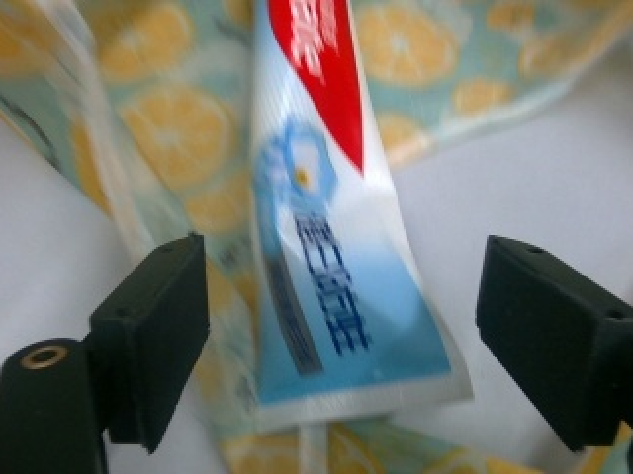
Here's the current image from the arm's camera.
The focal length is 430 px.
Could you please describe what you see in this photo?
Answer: A white, blue and red tube lies on a crumpled fabric or bag patterned with orange citrus slices on a pale green background. Beneath that is a plain, light-coloured surface. Two black gripper fingers reach in from the left and right edges.
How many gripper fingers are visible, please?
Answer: Two
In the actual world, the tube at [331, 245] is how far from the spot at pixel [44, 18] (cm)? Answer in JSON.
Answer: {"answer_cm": 9.2}
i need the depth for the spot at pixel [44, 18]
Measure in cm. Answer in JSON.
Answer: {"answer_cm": 10.1}
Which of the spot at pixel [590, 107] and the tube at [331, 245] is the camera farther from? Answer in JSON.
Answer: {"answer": "spot at pixel [590, 107]"}
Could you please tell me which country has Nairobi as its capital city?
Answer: Kenya
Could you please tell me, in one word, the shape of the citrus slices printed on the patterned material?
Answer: Round
